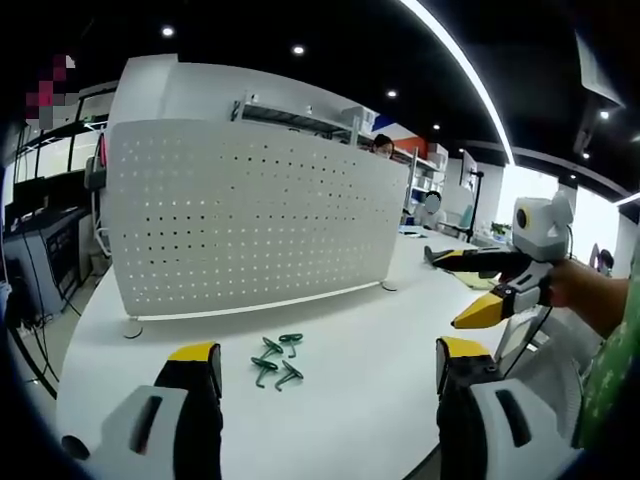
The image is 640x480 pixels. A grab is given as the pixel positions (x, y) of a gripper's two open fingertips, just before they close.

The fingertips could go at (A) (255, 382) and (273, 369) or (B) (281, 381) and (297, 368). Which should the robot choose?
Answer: B

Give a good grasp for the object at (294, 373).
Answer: [[287, 387], [290, 358]]

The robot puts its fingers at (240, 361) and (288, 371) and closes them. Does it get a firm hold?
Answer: No

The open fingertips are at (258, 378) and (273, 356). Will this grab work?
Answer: Yes

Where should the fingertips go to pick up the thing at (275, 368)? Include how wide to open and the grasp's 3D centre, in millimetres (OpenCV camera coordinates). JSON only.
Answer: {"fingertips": [[258, 375], [269, 358]], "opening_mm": 43, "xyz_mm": [-96, 192, 285]}

